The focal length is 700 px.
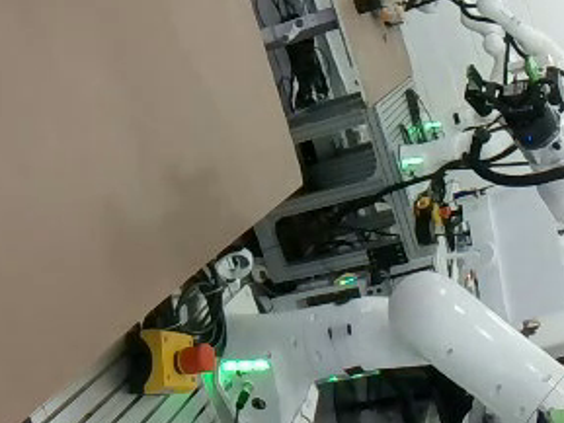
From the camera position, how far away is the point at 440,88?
4.116 metres

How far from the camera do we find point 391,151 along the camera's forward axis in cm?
266.1

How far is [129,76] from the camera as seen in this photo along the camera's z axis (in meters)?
0.767

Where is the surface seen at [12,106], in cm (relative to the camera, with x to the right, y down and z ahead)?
(-23.3, -9.2, 57.8)

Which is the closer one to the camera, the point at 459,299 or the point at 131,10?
the point at 131,10

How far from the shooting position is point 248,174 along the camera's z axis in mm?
1011

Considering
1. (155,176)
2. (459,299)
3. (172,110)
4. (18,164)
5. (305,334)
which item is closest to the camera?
(18,164)

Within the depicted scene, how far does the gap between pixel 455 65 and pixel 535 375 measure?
134.90 inches

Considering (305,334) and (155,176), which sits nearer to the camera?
(155,176)

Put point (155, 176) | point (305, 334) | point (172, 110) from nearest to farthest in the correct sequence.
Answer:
point (155, 176) < point (172, 110) < point (305, 334)

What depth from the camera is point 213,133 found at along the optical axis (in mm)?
937

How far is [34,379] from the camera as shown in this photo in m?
0.531

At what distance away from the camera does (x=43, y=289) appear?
1.864 feet

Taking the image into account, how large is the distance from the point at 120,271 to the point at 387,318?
1.415 feet

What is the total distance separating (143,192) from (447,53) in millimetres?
3617

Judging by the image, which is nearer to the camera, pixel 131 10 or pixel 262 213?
pixel 131 10

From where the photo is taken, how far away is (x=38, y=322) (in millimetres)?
554

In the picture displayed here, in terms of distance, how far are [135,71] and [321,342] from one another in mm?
468

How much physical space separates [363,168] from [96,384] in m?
2.421

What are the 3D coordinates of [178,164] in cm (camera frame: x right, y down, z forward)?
(-12.3, -5.6, 83.2)

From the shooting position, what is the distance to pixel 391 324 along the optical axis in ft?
3.089

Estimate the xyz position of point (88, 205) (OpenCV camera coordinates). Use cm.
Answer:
(-18.3, -0.7, 65.2)

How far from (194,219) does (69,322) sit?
0.272 meters
